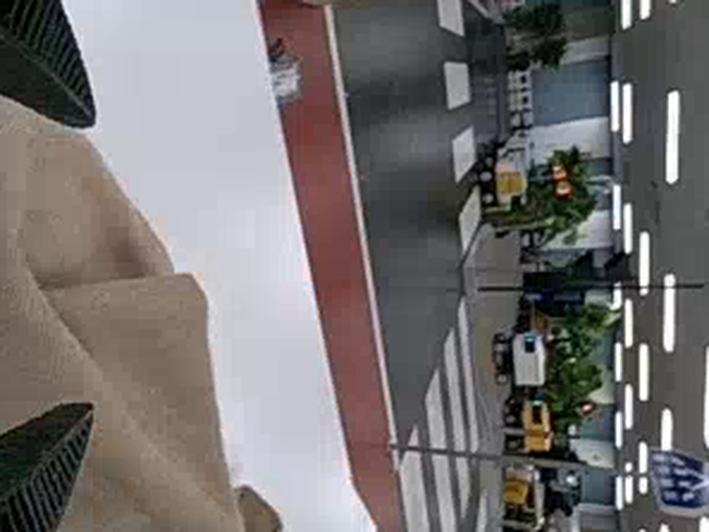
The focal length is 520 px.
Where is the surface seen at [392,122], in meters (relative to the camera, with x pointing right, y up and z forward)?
(0.289, 1.136, 4.143)

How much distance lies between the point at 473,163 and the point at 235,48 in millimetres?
8141

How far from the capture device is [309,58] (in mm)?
2668

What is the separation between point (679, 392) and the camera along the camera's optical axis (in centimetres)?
784.9

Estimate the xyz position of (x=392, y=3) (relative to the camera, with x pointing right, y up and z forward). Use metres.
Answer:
(0.304, 2.175, 4.305)

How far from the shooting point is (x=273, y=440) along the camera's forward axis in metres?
0.572

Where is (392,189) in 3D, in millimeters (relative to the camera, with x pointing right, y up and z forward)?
(279, 585, 4011)

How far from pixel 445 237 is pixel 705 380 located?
365.9 cm

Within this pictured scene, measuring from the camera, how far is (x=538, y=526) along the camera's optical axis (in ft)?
26.918

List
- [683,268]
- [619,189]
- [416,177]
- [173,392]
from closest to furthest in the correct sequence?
[173,392]
[416,177]
[683,268]
[619,189]

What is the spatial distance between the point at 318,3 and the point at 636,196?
1015.3cm

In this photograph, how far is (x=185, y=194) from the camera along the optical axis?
1.470ft

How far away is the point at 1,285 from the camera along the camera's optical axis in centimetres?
23.1

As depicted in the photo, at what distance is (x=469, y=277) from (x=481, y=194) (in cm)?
240.0

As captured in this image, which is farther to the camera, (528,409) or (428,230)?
(528,409)

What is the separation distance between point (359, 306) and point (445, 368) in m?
2.646

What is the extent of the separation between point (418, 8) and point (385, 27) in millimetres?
1397

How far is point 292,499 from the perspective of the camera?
60.7cm

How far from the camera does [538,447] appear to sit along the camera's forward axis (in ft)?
28.430

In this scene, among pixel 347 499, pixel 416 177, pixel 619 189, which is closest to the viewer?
pixel 347 499

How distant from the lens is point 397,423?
3.871 metres

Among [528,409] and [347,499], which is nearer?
[347,499]

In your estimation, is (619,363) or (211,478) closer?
(211,478)
